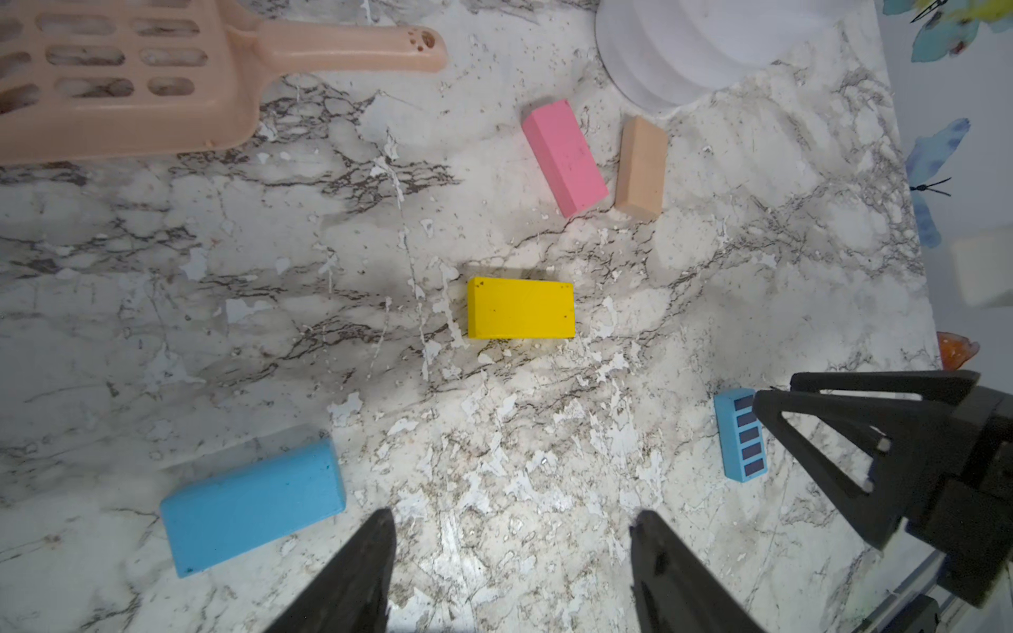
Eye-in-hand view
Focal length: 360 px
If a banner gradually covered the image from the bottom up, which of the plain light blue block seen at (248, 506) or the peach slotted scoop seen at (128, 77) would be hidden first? the plain light blue block
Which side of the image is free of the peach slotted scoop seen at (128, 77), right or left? right
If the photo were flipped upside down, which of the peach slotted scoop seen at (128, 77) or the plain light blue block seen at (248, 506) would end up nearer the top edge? the plain light blue block
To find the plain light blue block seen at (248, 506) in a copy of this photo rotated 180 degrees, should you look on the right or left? right
